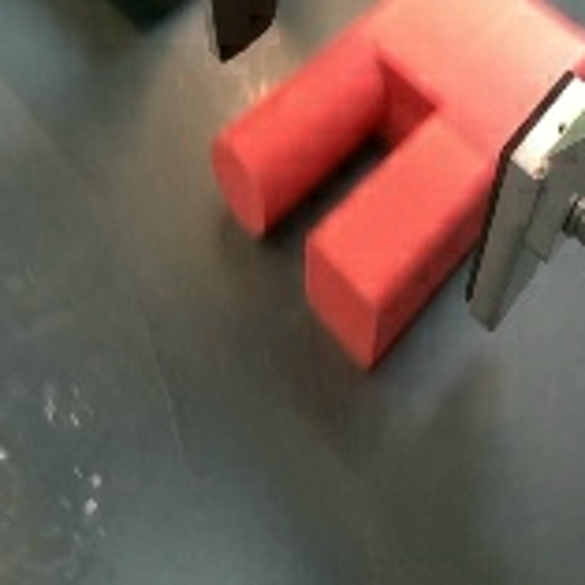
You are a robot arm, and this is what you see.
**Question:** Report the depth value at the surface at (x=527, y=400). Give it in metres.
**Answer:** 0.144 metres or so.

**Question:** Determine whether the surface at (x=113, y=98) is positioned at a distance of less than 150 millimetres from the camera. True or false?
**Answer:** false

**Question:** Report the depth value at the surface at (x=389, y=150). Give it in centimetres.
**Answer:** Roughly 18.2 centimetres from the viewpoint.

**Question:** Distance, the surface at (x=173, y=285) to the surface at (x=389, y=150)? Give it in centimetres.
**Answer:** 7.4 centimetres

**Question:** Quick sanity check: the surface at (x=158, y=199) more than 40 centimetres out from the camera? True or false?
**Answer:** false

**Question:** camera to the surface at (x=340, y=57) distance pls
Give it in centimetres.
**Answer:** Roughly 16.5 centimetres.

